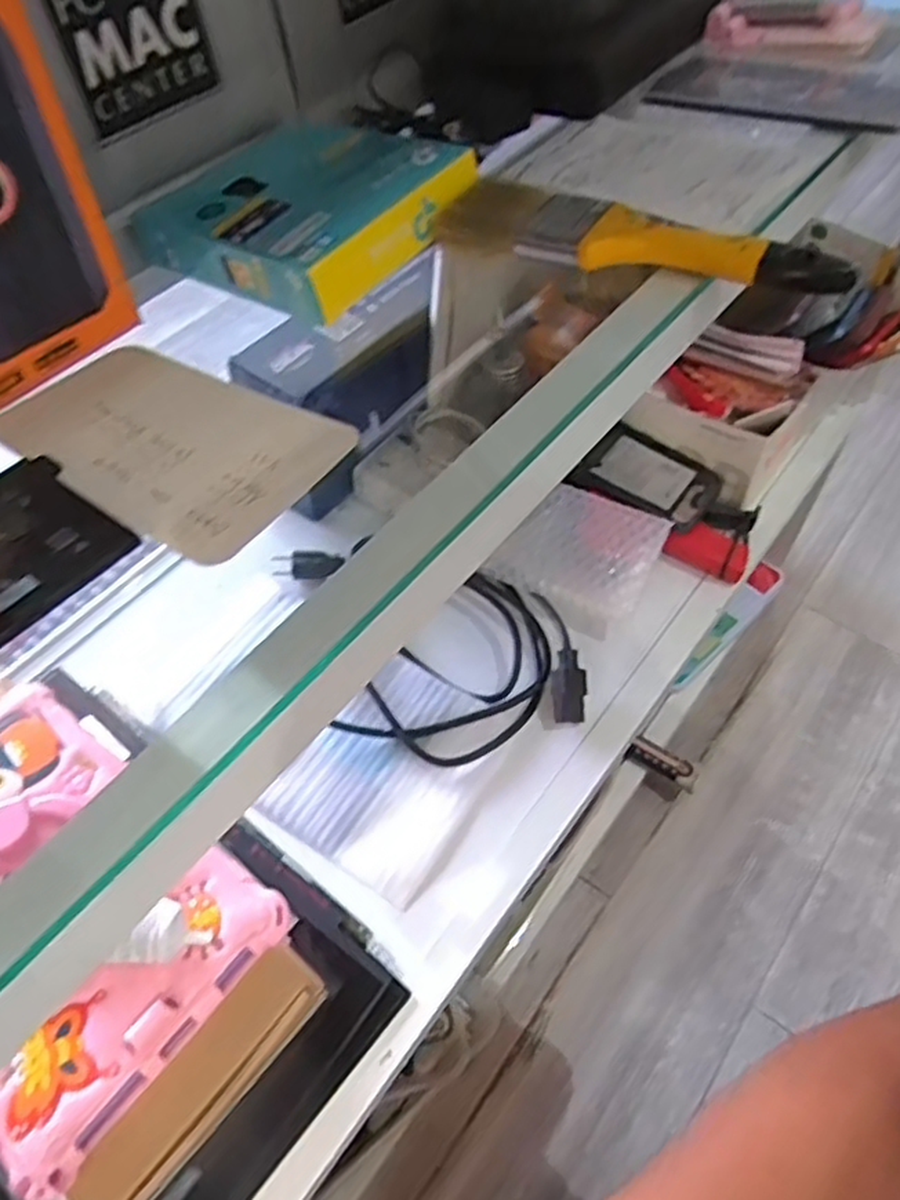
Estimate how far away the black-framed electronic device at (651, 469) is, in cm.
66.1
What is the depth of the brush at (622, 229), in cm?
39.0
